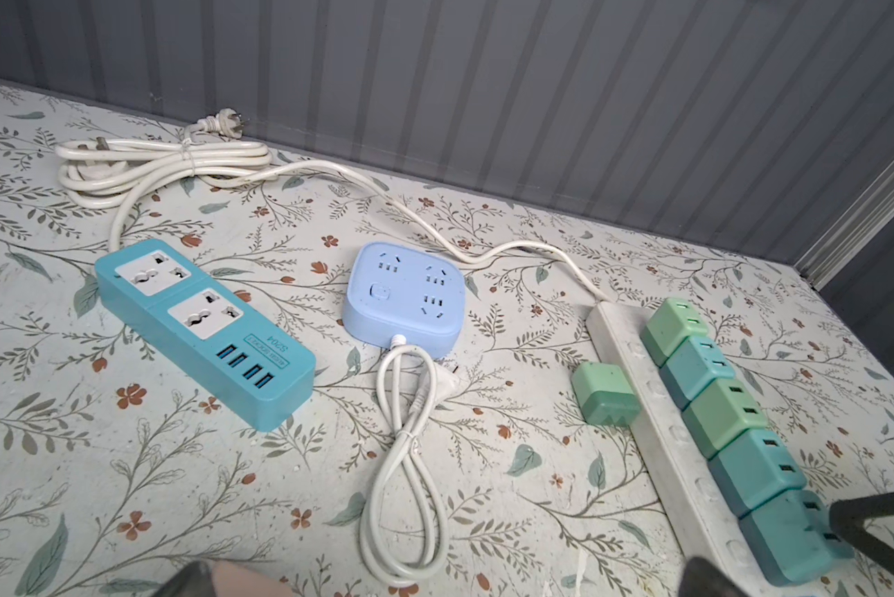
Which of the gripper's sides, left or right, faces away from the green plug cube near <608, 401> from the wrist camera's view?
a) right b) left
b
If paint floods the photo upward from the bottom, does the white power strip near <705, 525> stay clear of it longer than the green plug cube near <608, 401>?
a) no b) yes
a
